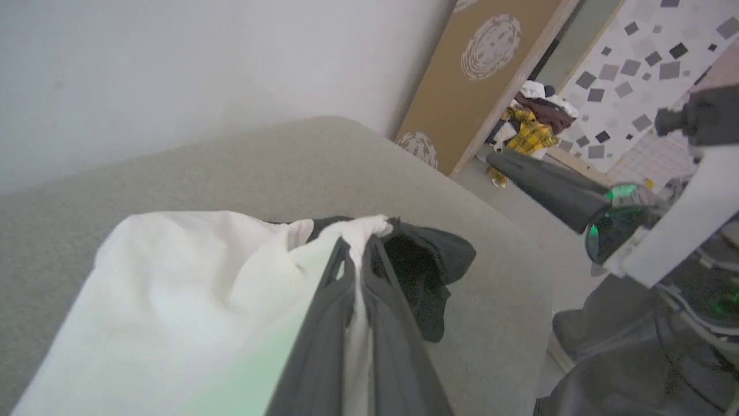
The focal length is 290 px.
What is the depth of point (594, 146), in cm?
188.3
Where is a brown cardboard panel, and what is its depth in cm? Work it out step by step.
Pixel: (478, 74)
Endpoints: (438, 44), (506, 88)
Size in pixels = sqrt((506 - 438)^2 + (88 - 44)^2) = 81 px
Physical size ≈ 23.6 cm
Distance = focal length * physical size / size in pixels = 290 * 23.6 / 81 = 84.5 cm
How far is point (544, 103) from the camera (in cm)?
131.6
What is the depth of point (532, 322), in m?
0.333
